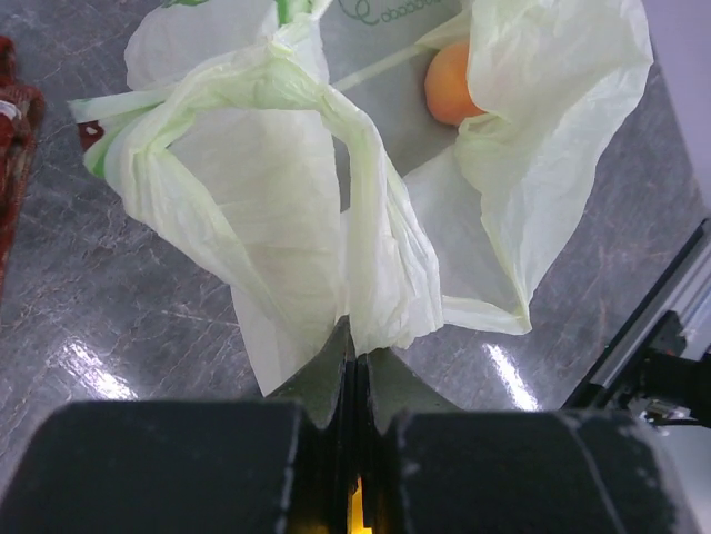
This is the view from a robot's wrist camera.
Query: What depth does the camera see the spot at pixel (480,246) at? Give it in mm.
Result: roughly 405 millimetres
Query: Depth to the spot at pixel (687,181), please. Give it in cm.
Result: roughly 63.3 centimetres
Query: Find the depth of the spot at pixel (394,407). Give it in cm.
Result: roughly 7.6 centimetres
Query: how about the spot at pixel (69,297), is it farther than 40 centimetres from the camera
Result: nope
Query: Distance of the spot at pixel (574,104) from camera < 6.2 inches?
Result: nope
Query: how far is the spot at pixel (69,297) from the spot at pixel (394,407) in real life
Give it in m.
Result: roughly 0.287 metres
